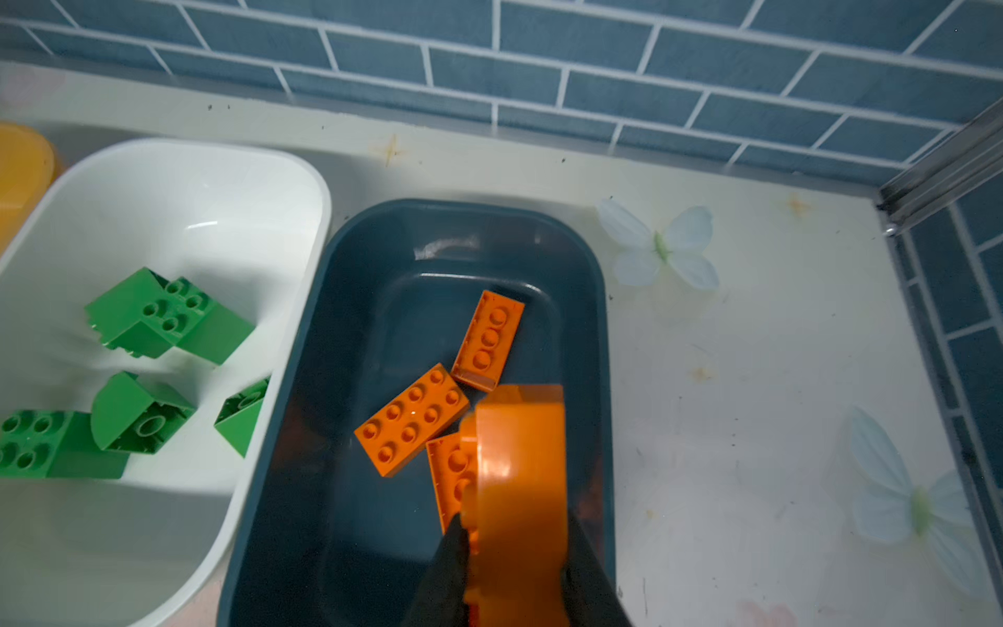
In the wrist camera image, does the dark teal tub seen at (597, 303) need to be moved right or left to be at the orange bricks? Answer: Left
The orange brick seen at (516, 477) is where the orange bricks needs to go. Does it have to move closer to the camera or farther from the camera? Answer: Closer
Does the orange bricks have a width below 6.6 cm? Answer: Yes
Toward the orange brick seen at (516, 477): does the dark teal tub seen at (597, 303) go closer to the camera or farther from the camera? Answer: Closer
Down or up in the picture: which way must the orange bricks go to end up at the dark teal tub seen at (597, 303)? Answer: Up
